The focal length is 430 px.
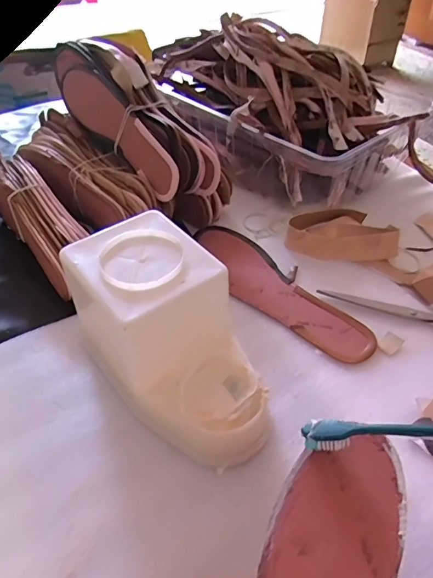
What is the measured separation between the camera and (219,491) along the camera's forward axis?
326 millimetres

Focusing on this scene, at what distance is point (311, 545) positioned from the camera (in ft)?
0.841

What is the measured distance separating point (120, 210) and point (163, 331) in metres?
0.215

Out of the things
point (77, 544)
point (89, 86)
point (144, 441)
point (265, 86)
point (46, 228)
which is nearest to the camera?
point (77, 544)

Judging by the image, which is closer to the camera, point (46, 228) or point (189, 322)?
point (189, 322)

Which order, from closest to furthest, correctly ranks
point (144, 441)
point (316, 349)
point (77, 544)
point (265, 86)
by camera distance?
1. point (77, 544)
2. point (144, 441)
3. point (316, 349)
4. point (265, 86)

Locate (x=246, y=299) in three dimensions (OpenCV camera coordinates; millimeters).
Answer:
(32, 11, 467)

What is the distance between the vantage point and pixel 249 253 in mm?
515

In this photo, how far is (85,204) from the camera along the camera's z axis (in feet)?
1.737

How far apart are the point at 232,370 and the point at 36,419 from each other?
0.574 feet

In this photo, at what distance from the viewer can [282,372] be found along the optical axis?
1.343 feet

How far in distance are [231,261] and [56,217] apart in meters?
0.202

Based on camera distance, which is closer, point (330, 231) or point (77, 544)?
point (77, 544)

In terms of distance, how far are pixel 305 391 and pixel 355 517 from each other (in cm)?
13.4

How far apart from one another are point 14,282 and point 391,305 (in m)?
0.416

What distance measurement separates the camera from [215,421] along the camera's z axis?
32.3 centimetres

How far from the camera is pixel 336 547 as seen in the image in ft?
0.843

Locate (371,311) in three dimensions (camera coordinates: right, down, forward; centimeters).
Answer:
(15.9, 2.3, 44.6)

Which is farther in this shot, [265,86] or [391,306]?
[265,86]

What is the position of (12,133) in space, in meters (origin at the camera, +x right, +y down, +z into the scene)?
(-0.361, -0.276, 0.772)

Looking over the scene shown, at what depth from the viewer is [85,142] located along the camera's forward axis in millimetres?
569

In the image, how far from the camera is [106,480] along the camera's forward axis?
0.330 meters

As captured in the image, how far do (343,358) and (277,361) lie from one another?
0.061 metres
